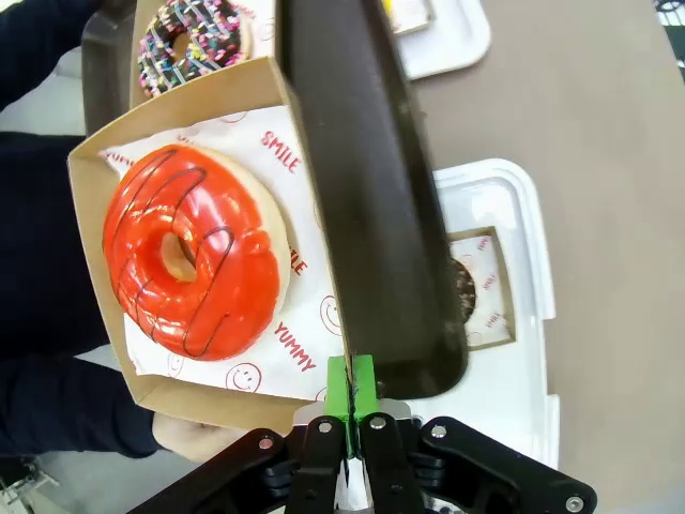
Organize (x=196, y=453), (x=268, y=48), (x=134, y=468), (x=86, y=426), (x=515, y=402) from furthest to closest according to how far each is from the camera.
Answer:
(x=134, y=468), (x=515, y=402), (x=86, y=426), (x=196, y=453), (x=268, y=48)

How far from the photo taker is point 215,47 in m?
0.218

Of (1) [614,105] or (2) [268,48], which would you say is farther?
(1) [614,105]

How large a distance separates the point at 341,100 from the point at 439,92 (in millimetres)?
253

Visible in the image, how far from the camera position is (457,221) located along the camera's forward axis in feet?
1.341

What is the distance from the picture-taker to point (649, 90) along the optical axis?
0.319m

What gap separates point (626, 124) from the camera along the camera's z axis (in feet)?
1.110

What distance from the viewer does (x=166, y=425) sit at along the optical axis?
0.935ft

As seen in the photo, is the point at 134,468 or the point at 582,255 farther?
the point at 134,468

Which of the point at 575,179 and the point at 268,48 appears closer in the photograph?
the point at 268,48

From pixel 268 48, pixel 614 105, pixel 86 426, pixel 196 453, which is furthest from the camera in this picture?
pixel 614 105

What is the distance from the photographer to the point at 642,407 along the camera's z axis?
0.375 m

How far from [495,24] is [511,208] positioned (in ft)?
0.720

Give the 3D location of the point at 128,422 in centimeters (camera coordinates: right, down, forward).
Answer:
(-19.8, 14.8, 30.0)

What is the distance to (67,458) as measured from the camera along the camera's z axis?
103.33 inches

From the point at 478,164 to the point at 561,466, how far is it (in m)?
0.417

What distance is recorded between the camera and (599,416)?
1.301 ft

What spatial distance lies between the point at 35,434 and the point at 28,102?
111.10 inches

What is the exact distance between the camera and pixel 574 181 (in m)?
0.372

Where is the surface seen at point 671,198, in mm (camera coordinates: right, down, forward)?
(389, -75, 332)

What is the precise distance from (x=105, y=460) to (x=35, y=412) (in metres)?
2.901

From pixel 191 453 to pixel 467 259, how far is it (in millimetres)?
338

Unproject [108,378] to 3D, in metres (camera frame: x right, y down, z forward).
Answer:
(-0.238, 0.118, 0.333)
